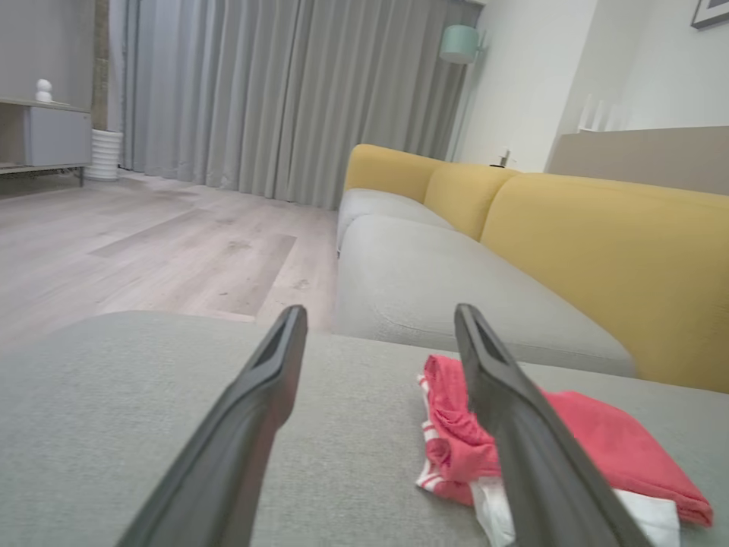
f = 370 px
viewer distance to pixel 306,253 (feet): 7
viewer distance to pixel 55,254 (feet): 5
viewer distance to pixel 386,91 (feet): 11
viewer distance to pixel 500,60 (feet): 9
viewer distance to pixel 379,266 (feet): 3
